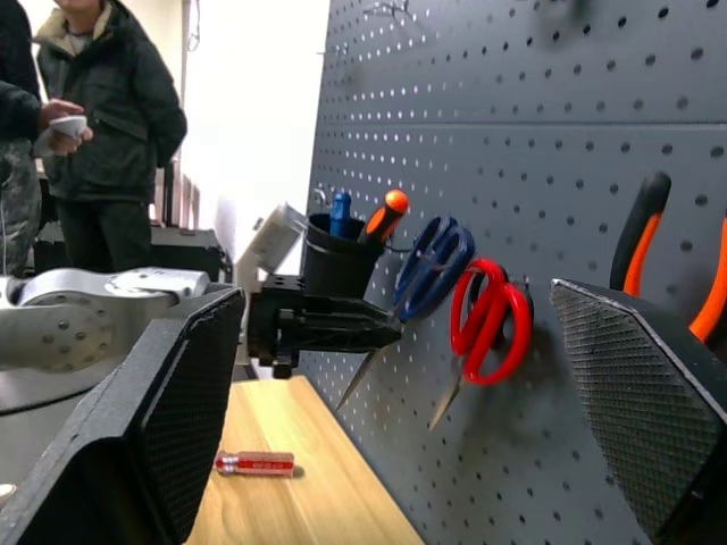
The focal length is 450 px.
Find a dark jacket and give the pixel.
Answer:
[109,126]

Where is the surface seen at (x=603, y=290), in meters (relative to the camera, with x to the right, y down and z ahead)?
(0.050, 0.004, 0.091)

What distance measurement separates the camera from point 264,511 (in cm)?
44.4

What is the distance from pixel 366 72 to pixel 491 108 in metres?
0.244

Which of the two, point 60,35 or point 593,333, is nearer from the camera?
point 593,333

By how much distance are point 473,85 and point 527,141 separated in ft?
0.274

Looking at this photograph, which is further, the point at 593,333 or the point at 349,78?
the point at 349,78

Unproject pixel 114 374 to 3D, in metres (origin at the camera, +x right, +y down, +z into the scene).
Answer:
(-0.036, 0.015, 0.065)

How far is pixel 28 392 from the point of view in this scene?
0.942 feet

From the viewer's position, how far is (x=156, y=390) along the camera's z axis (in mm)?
63

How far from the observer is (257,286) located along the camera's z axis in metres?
0.311

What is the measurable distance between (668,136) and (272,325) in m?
0.257

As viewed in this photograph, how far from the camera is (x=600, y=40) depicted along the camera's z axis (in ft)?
0.892

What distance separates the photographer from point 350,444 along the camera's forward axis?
0.560 metres

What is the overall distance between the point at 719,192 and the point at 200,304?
0.249 m

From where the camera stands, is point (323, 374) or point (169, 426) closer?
point (169, 426)

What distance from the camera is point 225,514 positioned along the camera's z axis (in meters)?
0.435

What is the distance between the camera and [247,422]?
1.921ft
